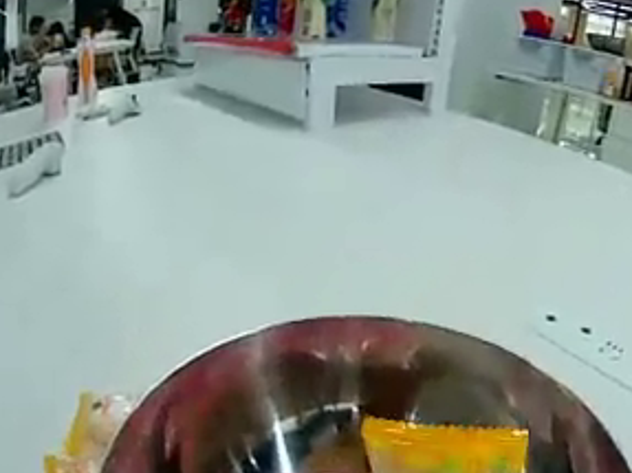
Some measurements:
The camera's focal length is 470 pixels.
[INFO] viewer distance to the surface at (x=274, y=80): 96.5 cm
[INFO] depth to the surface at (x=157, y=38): 688.5 cm
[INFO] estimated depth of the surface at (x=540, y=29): 224.5 cm
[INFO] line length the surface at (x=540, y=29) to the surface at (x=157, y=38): 642.5 cm
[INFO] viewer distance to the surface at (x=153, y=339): 34.9 cm
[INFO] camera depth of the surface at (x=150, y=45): 682.2 cm
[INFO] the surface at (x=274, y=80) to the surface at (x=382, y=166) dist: 39.6 cm
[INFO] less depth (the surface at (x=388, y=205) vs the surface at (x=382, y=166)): The surface at (x=388, y=205)
